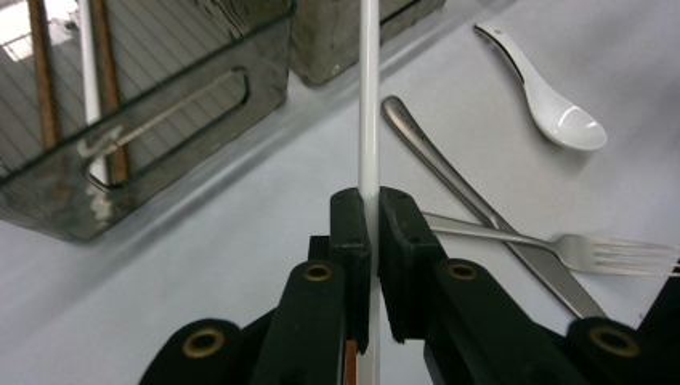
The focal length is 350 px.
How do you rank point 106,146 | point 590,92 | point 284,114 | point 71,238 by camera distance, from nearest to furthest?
point 106,146
point 71,238
point 284,114
point 590,92

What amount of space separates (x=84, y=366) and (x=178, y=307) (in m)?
0.048

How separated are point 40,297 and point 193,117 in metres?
0.123

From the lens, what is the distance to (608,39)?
1.016ft

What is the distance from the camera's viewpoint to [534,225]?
23.2 cm

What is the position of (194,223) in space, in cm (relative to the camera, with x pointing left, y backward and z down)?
(8.2, -19.7, 1.8)

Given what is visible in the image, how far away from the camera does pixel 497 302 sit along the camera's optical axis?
5.8 centimetres

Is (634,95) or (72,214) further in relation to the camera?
(634,95)

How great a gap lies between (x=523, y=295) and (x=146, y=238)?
22.5 cm

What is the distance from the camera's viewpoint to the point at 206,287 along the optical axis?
0.612ft

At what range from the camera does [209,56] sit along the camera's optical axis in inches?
5.77

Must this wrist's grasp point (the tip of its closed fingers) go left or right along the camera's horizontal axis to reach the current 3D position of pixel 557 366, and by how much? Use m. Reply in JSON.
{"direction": "right", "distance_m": 0.019}

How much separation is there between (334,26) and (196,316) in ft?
0.563

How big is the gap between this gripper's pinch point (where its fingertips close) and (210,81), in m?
0.098

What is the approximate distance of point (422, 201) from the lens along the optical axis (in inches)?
8.86

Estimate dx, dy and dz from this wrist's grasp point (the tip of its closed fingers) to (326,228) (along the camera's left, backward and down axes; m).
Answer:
(0.018, -0.095, 0.014)

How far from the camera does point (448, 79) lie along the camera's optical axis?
10.37 inches

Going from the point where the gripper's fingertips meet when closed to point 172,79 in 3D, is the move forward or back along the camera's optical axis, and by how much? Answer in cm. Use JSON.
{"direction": "forward", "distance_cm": 2.6}

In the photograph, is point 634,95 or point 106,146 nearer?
point 106,146

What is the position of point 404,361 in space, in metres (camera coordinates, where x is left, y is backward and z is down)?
(-0.036, -0.190, 0.093)

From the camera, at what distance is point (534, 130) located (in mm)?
260

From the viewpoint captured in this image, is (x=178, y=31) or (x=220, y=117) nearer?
(x=220, y=117)

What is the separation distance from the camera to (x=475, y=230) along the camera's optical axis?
0.220 metres

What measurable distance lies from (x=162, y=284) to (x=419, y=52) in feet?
0.775

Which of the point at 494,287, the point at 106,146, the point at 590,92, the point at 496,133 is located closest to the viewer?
the point at 494,287

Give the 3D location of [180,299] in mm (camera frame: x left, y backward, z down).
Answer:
(84, -183, 56)

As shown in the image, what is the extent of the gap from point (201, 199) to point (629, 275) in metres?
0.280
